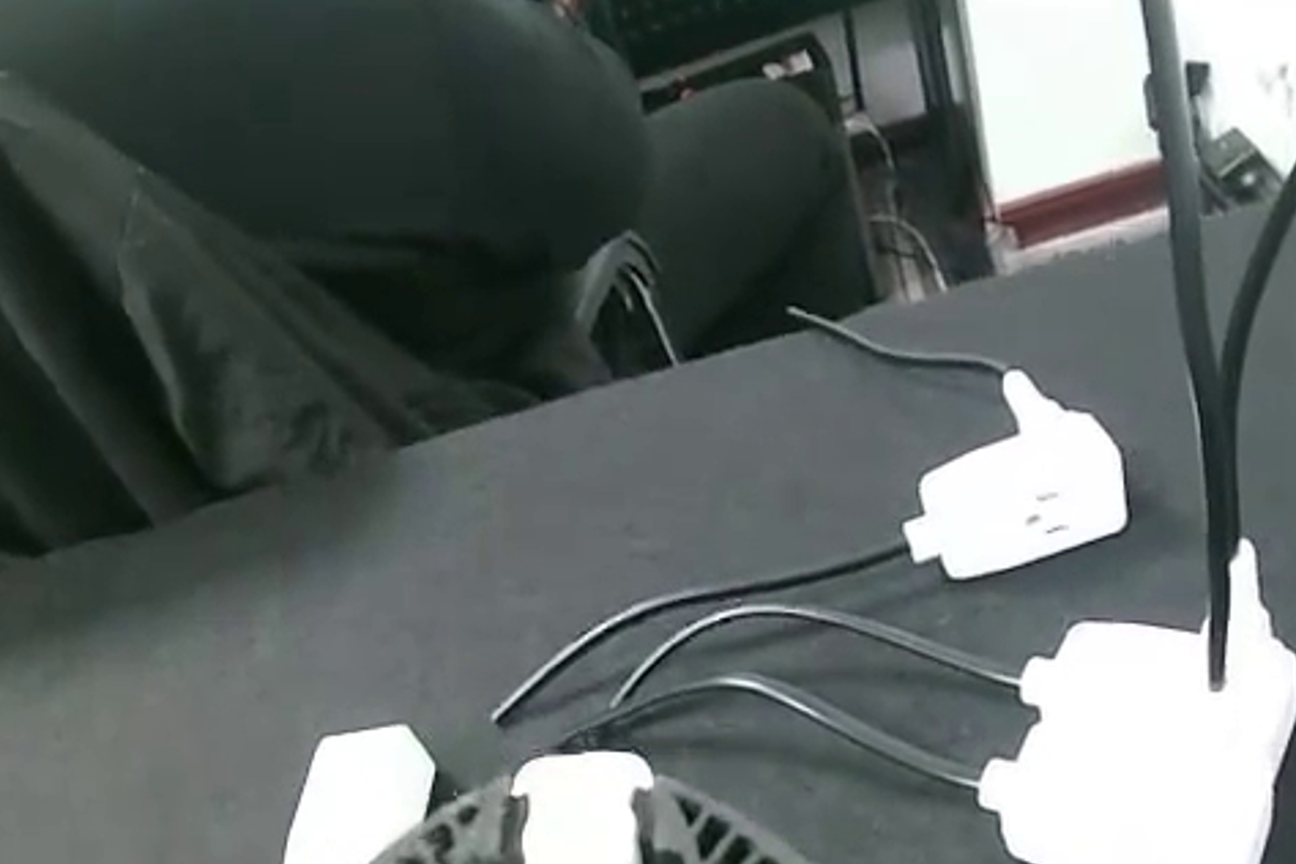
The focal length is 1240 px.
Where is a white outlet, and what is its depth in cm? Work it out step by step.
Position in the image: (1023, 498)
Opposite edges: (960, 581), (1092, 415)
Apparent size = √((1092 - 960)² + (581 - 415)²) = 212 px
Real size ≈ 5.2 cm
Depth = focal length × real size / apparent size = 1240 × 5.2 / 212 = 30.4 cm
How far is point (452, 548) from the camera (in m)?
0.417
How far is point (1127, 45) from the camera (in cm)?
102.9
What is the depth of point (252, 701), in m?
0.404
